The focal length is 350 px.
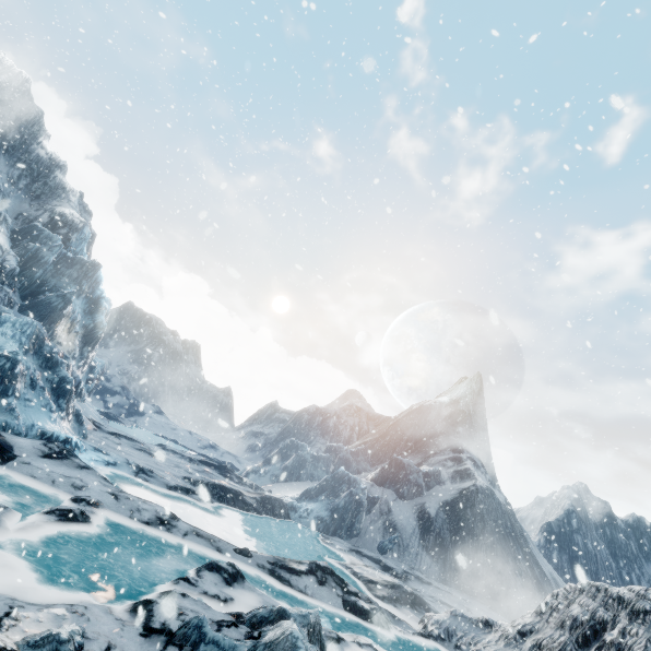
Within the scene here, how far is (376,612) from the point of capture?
45.2 ft

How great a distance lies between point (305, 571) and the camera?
14.2 meters

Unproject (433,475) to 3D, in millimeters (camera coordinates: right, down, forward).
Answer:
(13511, 18792, 44042)

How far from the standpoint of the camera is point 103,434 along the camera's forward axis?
28144 mm

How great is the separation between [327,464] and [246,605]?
43733 millimetres

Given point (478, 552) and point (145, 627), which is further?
point (478, 552)

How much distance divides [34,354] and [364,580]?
916 inches

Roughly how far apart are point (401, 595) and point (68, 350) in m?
35.0

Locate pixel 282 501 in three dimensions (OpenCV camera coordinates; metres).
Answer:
(-3.74, 15.49, 30.88)

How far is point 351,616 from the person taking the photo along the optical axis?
43.5 ft

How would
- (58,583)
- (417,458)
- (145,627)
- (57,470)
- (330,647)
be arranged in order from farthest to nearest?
(417,458) → (57,470) → (330,647) → (58,583) → (145,627)

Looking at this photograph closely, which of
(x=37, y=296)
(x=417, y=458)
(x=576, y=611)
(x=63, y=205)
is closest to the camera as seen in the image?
(x=576, y=611)

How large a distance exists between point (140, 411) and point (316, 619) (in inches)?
2663

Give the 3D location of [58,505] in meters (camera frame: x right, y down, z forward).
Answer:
(-8.63, 5.82, 11.37)

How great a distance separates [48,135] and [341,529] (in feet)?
181

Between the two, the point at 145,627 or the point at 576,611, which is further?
the point at 576,611

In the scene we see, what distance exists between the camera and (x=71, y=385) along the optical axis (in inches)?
857

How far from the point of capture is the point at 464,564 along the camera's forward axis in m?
33.0

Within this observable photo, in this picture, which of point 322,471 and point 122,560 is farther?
point 322,471

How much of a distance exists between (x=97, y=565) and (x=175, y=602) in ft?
9.11

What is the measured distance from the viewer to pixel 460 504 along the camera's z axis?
126 ft

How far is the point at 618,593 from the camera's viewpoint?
1447 centimetres

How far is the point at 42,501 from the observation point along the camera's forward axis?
11.2m
